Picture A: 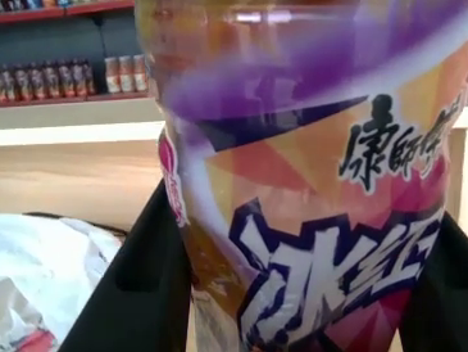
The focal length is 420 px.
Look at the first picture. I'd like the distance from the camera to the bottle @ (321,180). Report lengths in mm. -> 64mm
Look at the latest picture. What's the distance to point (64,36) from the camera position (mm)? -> 2104mm
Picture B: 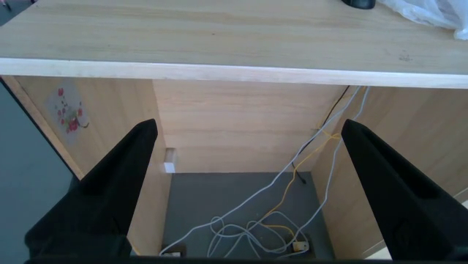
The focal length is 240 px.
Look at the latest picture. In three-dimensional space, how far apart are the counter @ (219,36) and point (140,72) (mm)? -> 97mm
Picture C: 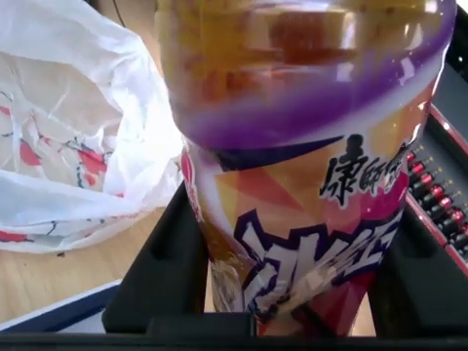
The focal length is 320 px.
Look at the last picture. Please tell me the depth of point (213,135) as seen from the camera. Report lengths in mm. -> 64mm
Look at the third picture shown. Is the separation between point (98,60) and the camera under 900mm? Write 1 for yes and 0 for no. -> 1
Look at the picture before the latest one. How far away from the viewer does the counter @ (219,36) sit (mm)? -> 268mm
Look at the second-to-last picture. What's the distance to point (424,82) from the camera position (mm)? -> 256mm
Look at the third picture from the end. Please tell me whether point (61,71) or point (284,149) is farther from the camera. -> point (61,71)
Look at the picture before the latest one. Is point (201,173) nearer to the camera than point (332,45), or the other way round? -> point (332,45)
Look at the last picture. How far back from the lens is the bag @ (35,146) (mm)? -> 336mm
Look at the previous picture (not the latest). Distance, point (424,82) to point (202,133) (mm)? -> 848mm
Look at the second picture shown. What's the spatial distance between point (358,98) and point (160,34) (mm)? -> 824mm
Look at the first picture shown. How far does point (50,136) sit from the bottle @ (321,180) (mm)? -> 469mm
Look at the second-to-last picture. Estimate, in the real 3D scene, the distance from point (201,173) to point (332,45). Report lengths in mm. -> 1058mm
